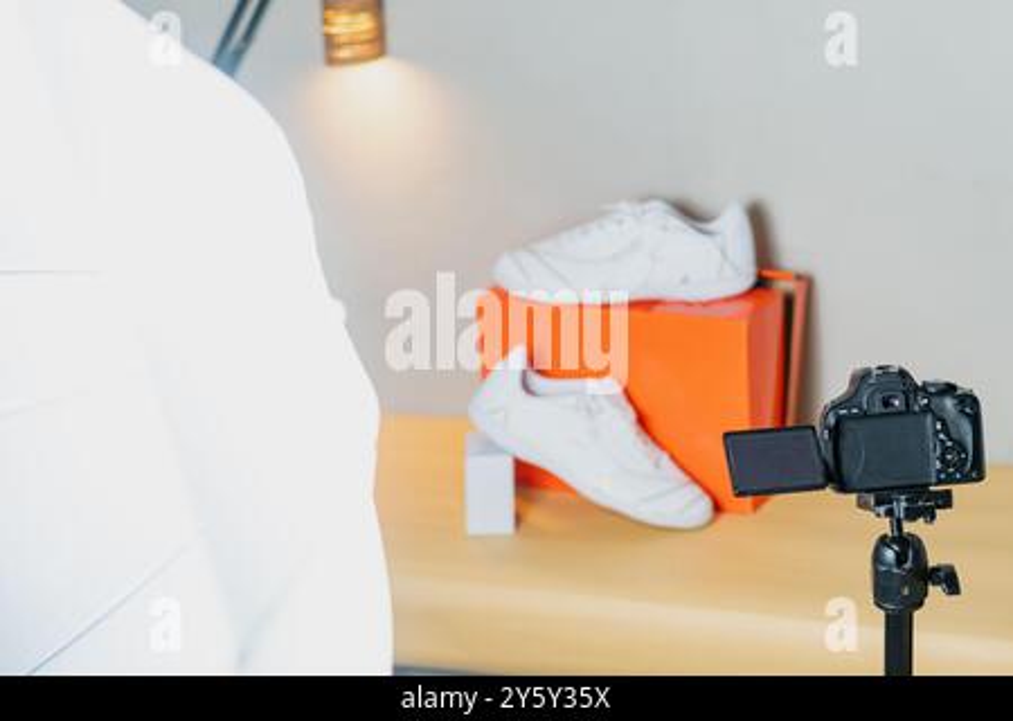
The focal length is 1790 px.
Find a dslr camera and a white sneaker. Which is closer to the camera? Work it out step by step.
Dslr camera: pixel (867, 440), depth ≈ 132.2 cm
White sneaker: pixel (638, 257), depth ≈ 204.6 cm
Compare the depths: 132.2 < 204.6
Closer: dslr camera
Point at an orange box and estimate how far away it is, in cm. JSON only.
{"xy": [669, 366], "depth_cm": 200.0}
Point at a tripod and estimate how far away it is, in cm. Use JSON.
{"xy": [906, 568], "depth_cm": 136.9}
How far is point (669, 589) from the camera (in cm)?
180.2
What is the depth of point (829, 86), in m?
2.10
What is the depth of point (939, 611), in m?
1.74
